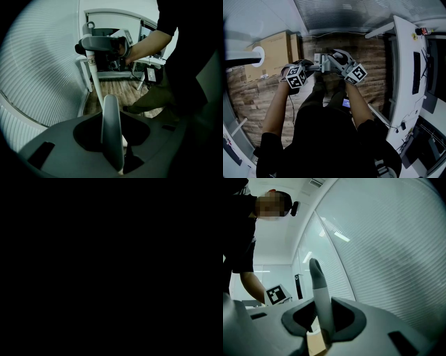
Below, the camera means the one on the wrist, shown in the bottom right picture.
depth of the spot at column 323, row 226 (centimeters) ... 70.1
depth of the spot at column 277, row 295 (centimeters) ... 14.1
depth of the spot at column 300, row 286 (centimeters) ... 64.7
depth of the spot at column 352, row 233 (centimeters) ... 46.1
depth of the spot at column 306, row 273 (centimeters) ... 109.7
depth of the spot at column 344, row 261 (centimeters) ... 52.0
